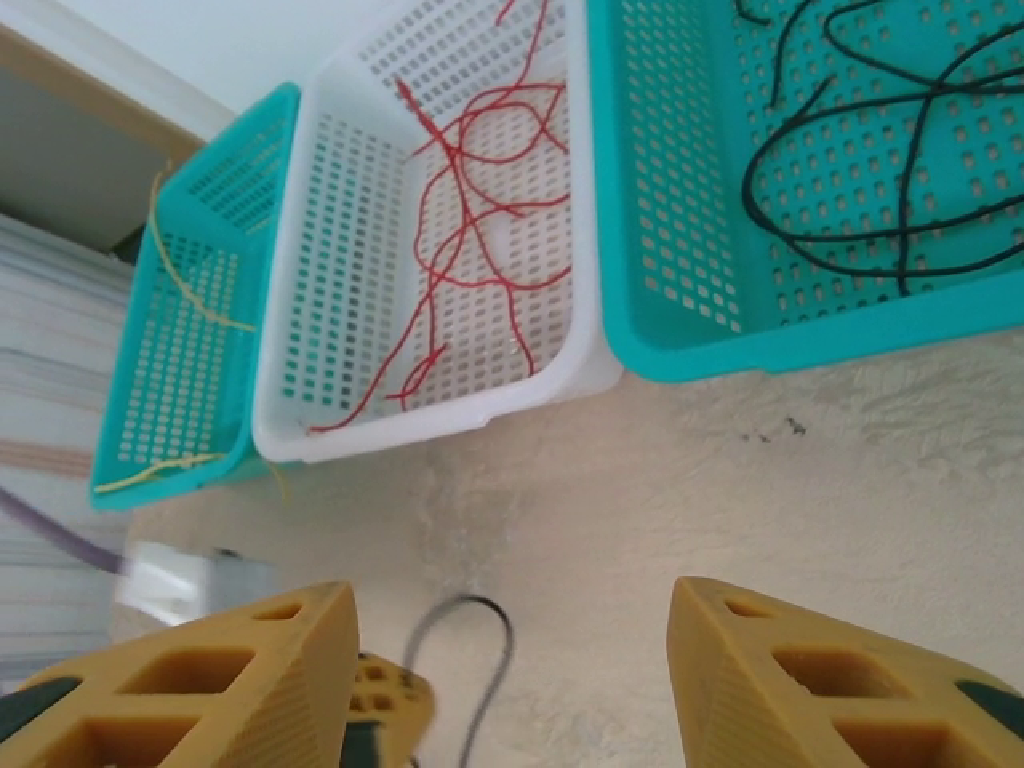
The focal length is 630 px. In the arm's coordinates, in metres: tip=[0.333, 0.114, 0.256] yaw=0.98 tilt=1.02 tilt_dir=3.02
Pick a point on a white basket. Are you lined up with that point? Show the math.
White basket: pixel (346, 280)
Spot straight below the gripper: (852, 631)
Offset right in the image ≈ -0.295 m
Offset up in the image ≈ 0.255 m
Image right, in the arm's axes = (cos(yaw), sin(yaw)) = (cos(0.98), sin(0.98)) = (0.557, 0.830)
Image up, in the arm's axes = (-sin(yaw), cos(yaw)) = (-0.830, 0.557)
Move = offset right × image right + offset up × image up = -0.295 × (0.557, 0.830) + 0.255 × (-0.830, 0.557) = (-0.376, -0.103) m
New position = tip + move = (0.333, 0.114) + (-0.376, -0.103) = (-0.043, 0.011) m
Distance to move = √((-0.376)² + (-0.103)²) = 0.390 m
Lined up (within 0.02 m)? 0.390 ≥ 0.02, so no
